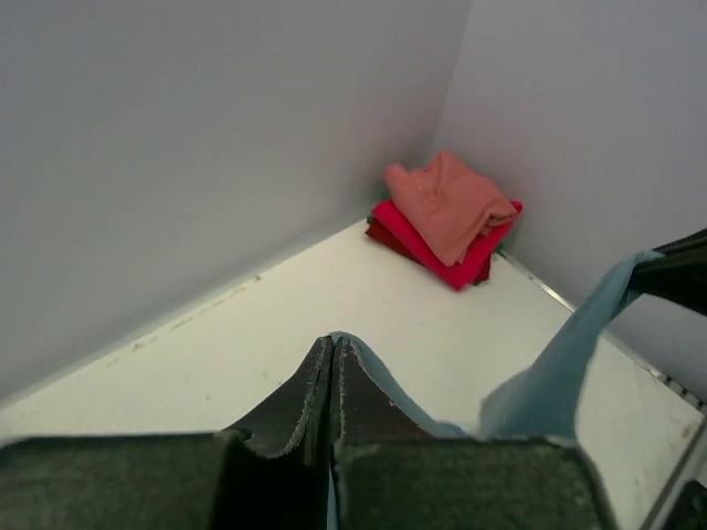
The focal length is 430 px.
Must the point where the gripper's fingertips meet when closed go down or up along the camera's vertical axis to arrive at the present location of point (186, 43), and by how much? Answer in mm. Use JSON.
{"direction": "up", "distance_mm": 284}

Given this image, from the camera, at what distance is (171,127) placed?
0.544 meters

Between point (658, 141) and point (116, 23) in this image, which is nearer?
point (116, 23)

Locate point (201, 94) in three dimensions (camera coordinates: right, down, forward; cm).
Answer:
(-20.2, -22.2, 54.4)

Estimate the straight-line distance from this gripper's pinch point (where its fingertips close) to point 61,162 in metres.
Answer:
0.492

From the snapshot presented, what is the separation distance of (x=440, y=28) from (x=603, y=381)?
2.275 feet

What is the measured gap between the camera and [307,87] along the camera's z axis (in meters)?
0.652

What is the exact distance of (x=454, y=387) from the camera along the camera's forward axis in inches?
28.15

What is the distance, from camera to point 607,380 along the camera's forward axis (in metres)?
0.758

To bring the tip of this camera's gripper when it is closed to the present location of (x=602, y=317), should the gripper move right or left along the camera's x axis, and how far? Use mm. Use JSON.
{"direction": "right", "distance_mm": 167}

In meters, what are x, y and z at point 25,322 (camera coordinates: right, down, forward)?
(-0.454, 0.074, 0.577)

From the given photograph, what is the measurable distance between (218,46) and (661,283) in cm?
52.2

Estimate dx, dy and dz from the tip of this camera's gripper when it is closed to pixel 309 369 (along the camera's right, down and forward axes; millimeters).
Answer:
(-5, 1, -39)

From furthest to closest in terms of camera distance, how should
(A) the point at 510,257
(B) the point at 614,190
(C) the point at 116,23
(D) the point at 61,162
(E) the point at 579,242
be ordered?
(A) the point at 510,257
(E) the point at 579,242
(B) the point at 614,190
(D) the point at 61,162
(C) the point at 116,23

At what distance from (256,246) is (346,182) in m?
0.220

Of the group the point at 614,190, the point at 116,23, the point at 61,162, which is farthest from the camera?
the point at 614,190

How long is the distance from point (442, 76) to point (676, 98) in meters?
0.407

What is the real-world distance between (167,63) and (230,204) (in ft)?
0.793

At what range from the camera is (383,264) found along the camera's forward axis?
87.4cm

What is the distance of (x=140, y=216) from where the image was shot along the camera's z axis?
59.5 cm

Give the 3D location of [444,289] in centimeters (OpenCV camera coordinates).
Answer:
(16.5, 4.2, 84.8)

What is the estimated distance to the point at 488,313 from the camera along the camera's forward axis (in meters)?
0.824

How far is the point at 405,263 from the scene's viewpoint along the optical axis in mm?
883

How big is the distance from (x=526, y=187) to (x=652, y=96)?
0.880 ft

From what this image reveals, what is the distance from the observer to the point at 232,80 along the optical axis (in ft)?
1.837

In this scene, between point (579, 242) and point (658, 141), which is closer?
point (658, 141)

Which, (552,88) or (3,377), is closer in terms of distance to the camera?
(3,377)
